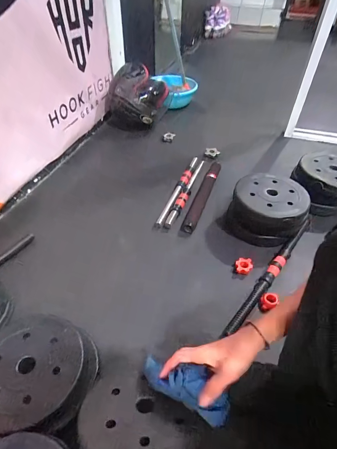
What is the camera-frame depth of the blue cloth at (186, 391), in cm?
46.1
